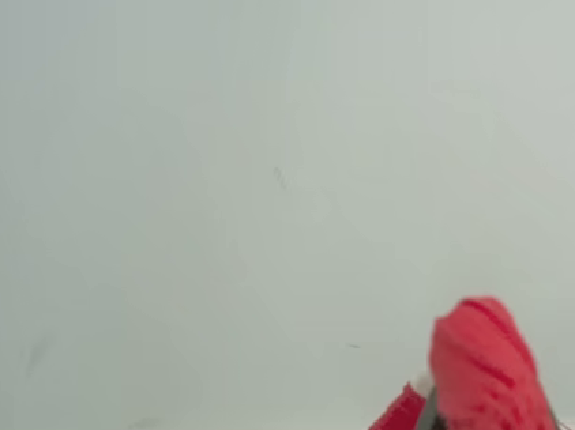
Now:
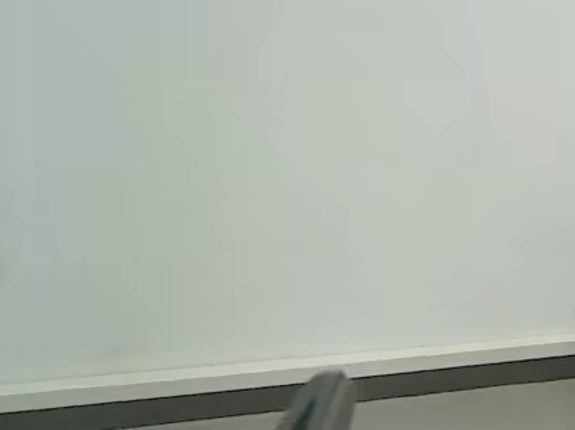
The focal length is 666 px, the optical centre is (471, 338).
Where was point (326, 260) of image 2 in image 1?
[347, 350]
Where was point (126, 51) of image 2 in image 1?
[178, 161]
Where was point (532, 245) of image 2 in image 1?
[545, 343]
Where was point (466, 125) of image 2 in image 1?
[489, 235]
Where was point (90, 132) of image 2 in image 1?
[138, 230]
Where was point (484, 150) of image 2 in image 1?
[505, 257]
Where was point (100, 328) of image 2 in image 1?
[128, 403]
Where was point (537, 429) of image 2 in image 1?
out of view
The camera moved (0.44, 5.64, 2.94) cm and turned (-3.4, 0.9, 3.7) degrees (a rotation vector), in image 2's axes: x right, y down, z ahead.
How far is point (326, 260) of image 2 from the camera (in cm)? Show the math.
Match in image 1: (347, 350)
Lens distortion: small
Without the rotation = (347, 350) rotated by (3.4, -0.9, -3.7) degrees = (336, 319)
Parallax in y = 319 - 260 = 59 px
Pixels from centre = 319 - 338 = -19 px
Depth = (focal length * move down - pixels from centre * move ahead) / parallax = (666 * 5.64 - (-19) * 2.94) / 59 = (3756.24 - (-55.86)) / 59 = 3812.1 / 59 = 64.6 cm
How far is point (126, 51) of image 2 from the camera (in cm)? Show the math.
Match in image 1: (178, 161)
Lens distortion: too large to triangulate
Depth by eye ≈ 48.2 cm
